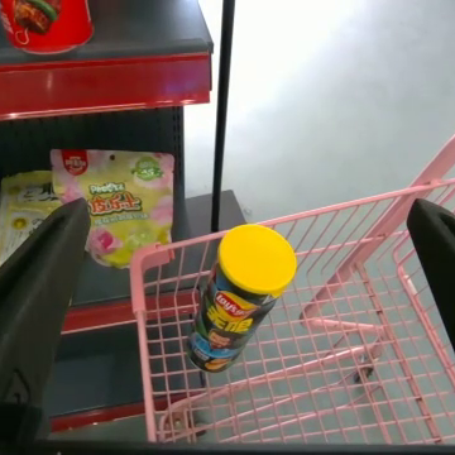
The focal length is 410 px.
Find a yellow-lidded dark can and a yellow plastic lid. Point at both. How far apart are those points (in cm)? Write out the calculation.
Yellow-lidded dark can: at (243, 288), depth ≈ 33.9 cm
Yellow plastic lid: at (257, 253), depth ≈ 34.6 cm
Gap across the image ≈ 3.1 cm
Depth gap = 34.6 − 33.9 = 0.7 cm
Total distance = √(gap across the image² + depth gap²) = √(3.1² + 0.7²) = 3.2 cm
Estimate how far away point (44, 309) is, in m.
0.09
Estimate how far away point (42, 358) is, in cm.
9.1
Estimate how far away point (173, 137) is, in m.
0.68
